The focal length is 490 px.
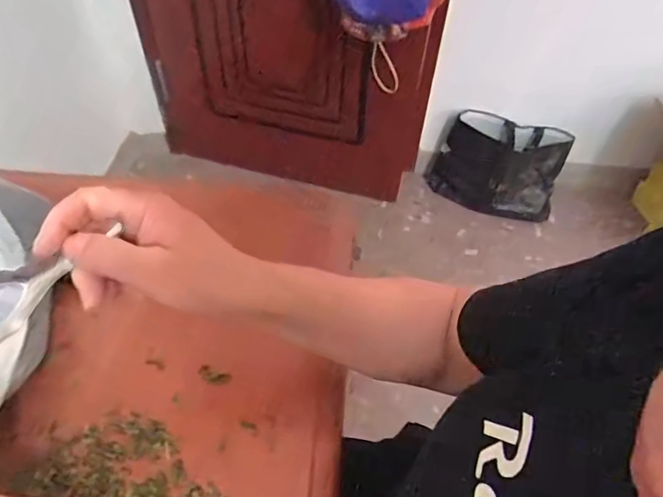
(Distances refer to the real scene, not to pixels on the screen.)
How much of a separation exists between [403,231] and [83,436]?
3.891 feet

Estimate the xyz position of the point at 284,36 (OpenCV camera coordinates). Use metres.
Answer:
(-0.113, -0.514, 1.184)

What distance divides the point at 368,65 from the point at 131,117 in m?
0.834

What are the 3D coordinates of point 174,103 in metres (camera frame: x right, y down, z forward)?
(-0.515, -0.477, 1.607)

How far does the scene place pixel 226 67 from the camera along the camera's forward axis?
1.358 meters

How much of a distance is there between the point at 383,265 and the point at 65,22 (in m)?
1.109

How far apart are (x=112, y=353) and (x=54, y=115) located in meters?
1.370

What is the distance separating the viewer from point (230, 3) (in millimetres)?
1153

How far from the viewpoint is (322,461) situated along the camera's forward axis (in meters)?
0.406

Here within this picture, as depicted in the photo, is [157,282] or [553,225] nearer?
[157,282]

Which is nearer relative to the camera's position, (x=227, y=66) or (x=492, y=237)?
(x=227, y=66)

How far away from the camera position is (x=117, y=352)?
0.444 m

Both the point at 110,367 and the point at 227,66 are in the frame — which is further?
the point at 227,66

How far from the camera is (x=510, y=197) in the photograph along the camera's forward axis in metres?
1.484

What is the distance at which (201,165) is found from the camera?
5.258 feet

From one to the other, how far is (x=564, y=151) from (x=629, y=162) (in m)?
0.472

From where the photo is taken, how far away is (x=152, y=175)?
1.512 m

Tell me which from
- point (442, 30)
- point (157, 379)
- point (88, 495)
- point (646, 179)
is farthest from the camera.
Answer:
point (646, 179)

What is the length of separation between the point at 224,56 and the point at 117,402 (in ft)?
3.643

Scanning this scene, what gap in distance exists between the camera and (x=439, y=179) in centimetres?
153.3

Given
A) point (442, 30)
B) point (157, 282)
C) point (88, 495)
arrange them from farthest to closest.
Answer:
point (442, 30), point (88, 495), point (157, 282)

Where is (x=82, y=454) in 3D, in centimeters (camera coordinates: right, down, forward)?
(-20.1, 16.6, 39.4)

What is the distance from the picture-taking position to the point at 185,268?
0.306 metres
